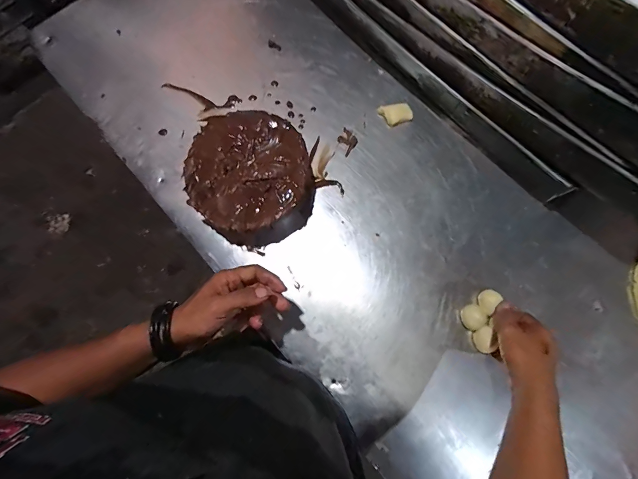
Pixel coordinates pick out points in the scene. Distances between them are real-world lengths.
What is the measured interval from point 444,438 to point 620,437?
0.244 m

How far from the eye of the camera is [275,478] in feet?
0.725

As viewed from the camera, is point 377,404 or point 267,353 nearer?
point 267,353

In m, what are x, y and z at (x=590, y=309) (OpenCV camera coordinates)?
(0.410, 0.105, 0.493)

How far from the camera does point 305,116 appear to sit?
0.568 metres

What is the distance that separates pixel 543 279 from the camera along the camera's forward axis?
1.674ft

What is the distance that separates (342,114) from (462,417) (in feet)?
1.675

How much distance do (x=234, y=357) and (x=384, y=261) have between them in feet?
0.872

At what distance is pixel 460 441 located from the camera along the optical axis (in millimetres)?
458

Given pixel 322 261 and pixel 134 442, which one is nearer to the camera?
pixel 134 442

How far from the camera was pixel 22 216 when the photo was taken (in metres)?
1.293

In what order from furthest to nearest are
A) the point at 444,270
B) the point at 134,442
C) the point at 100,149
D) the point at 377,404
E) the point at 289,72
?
the point at 100,149 > the point at 289,72 > the point at 444,270 > the point at 377,404 > the point at 134,442

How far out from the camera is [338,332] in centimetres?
49.1

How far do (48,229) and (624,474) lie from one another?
67.42 inches

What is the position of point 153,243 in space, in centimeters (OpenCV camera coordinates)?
(-68.1, 1.8, 134.3)

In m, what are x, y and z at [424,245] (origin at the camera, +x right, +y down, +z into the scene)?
(0.166, 0.009, 0.513)

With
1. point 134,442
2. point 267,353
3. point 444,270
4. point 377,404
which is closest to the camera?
point 134,442

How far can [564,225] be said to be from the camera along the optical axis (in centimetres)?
52.3

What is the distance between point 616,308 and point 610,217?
0.450 feet

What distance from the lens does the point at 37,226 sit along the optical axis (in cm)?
128.4

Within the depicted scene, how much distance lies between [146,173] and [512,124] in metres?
0.577

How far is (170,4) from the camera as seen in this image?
61.9 cm

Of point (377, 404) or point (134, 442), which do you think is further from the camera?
point (377, 404)
